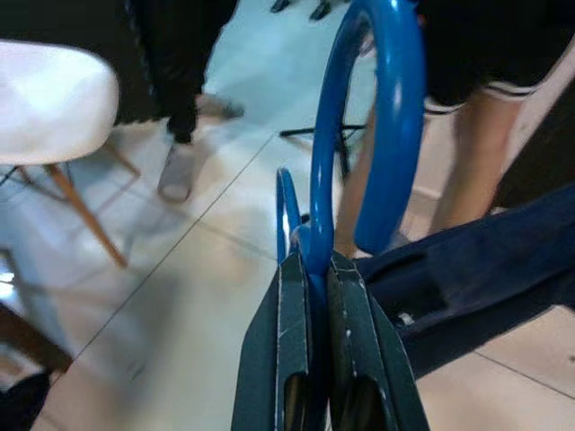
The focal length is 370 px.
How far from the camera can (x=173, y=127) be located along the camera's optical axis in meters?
1.11

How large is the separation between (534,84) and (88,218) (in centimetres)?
90.8

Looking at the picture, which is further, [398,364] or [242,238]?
[242,238]

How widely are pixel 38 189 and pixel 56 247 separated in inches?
9.34

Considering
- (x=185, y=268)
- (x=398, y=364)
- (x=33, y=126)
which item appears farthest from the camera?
(x=185, y=268)

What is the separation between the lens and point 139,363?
32.28 inches

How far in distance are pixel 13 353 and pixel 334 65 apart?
998mm

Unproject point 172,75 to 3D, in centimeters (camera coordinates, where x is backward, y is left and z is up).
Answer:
(-101.1, 32.6, 38.4)

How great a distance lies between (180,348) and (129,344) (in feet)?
0.38

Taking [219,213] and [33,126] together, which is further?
[219,213]

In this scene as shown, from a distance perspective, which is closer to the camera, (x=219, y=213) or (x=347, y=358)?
(x=347, y=358)

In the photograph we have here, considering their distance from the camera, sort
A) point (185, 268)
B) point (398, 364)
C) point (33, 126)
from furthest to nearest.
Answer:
point (185, 268), point (33, 126), point (398, 364)

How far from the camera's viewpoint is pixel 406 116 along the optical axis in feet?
0.22

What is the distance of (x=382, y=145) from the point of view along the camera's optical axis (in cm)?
6.7

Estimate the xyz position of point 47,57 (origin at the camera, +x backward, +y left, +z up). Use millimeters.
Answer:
(-801, 536, 346)

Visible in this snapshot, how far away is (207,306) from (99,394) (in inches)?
11.33

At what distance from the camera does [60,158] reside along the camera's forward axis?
67.5 centimetres

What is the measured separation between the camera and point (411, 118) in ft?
0.22

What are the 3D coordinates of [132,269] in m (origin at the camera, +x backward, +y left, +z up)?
(-0.933, 0.404, -0.143)

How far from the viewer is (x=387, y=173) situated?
2.64 inches

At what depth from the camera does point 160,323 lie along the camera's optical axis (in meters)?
0.86

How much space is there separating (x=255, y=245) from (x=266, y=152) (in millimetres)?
367

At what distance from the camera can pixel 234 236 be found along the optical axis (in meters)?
1.00
